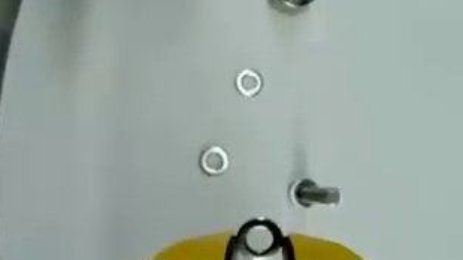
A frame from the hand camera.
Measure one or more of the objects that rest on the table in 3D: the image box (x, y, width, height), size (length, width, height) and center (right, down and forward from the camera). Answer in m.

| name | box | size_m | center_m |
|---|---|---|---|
| large silver metal bolt | [290, 179, 51, 29] | [0.017, 0.015, 0.061] | [0.049, 0.039, 0.183] |

